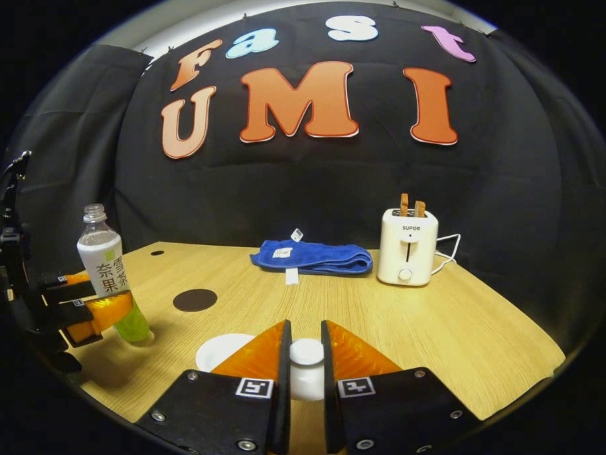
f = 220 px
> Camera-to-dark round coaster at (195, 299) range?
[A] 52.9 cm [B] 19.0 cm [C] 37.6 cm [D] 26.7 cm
C
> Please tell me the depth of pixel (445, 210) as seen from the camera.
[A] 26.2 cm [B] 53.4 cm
B
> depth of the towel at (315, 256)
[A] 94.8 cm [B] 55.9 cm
B
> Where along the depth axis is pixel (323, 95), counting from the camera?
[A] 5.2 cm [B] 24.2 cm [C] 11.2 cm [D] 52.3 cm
D
